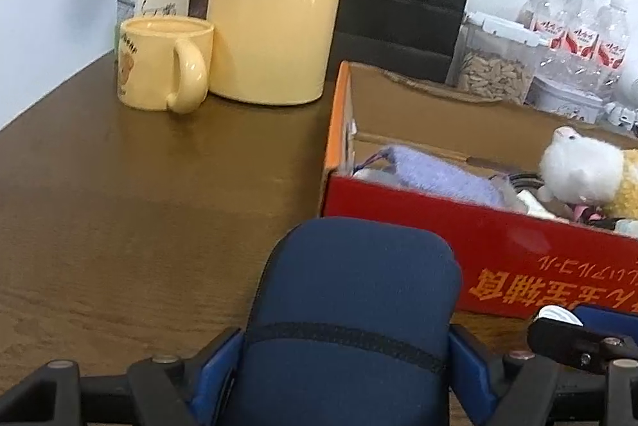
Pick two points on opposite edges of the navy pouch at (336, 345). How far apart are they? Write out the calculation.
Physical size ≈ 5.5 cm
Opposite edges: (244, 338), (447, 355)
Size in pixels = √((447 - 244)² + (355 - 338)²) = 204 px
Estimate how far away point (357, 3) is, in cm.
57.9
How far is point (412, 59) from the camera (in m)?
0.613
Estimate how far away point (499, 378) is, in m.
0.100
